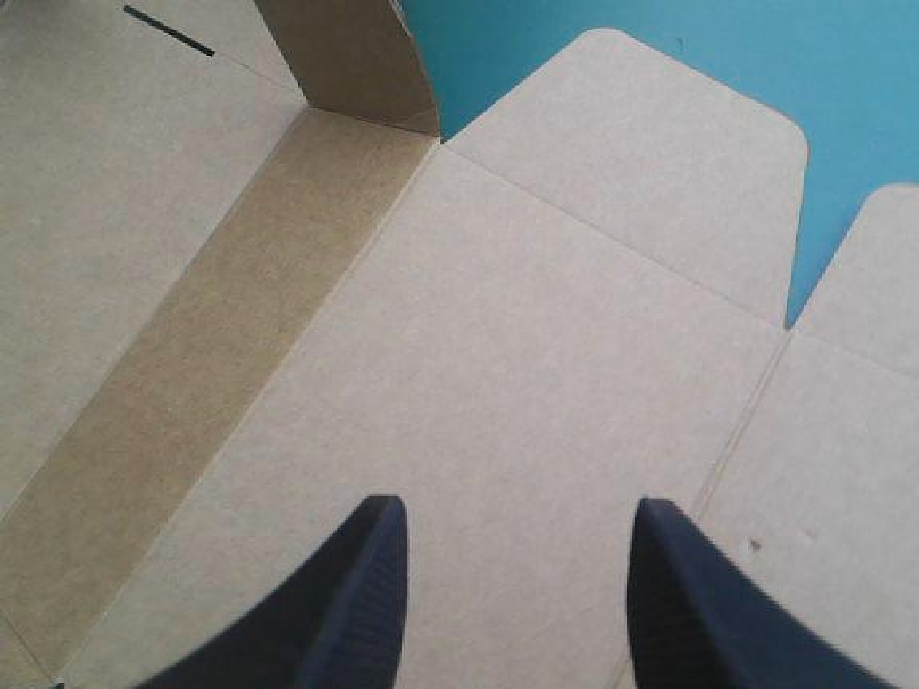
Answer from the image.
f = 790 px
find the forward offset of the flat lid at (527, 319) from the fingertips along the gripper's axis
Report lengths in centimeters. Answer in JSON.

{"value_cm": 24.9}

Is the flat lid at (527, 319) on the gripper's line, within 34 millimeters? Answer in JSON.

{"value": false}

